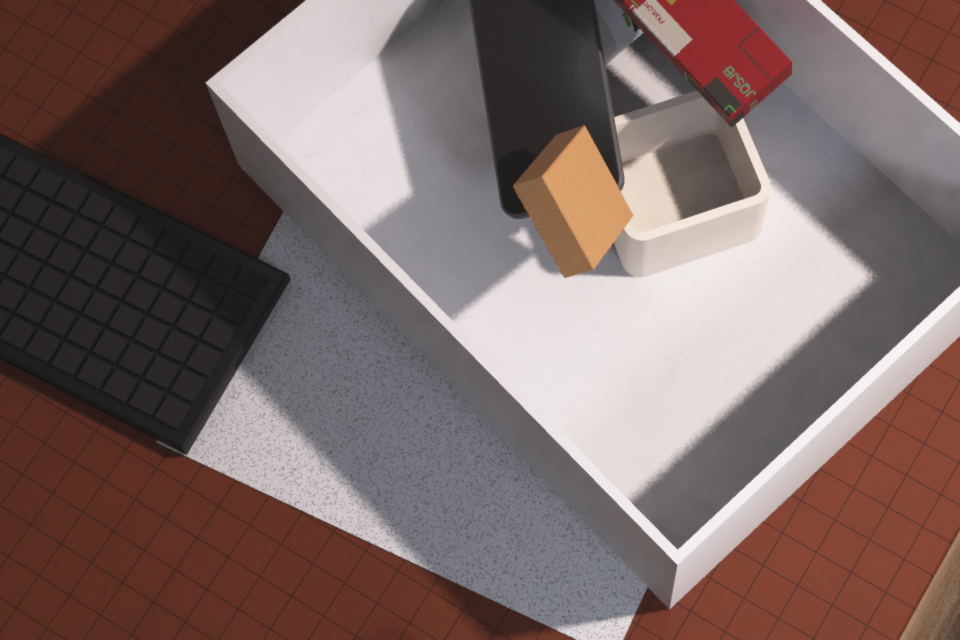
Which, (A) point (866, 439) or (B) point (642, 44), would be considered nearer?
(A) point (866, 439)

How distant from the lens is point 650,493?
1217 millimetres

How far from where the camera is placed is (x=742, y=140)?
1.23 metres

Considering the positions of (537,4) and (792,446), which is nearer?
(792,446)

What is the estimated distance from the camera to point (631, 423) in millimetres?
1232

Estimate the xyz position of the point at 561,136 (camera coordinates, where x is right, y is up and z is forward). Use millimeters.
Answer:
(48, 109, 1188)

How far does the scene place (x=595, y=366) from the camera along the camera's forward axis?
124.6 centimetres

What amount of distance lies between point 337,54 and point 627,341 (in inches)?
10.24

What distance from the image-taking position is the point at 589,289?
4.143 feet

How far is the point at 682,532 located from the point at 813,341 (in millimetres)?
147

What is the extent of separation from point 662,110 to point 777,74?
87mm

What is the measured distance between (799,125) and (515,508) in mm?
311

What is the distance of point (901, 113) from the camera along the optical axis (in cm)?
119.8

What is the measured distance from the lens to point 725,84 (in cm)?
117.8

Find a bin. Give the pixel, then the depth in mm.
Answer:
(687, 181), 1281 mm

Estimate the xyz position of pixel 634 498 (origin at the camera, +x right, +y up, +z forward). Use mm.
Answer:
(94, -108, 1216)

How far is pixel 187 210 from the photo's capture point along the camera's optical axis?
1.30 meters

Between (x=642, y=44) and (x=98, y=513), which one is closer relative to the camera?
(x=98, y=513)
